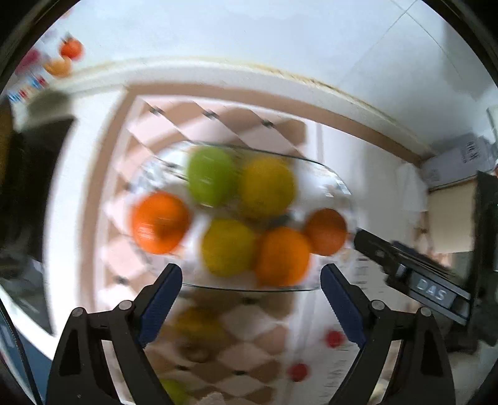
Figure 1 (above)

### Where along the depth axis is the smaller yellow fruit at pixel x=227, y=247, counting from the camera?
6.6 inches

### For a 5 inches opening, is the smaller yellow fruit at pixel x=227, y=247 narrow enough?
Yes

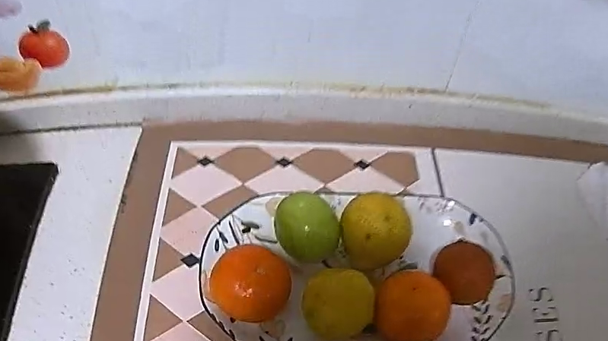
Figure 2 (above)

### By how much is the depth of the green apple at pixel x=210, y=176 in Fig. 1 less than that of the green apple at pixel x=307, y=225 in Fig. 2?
8.2 inches

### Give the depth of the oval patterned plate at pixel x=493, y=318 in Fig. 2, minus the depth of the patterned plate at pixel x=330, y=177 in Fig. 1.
5.6 inches

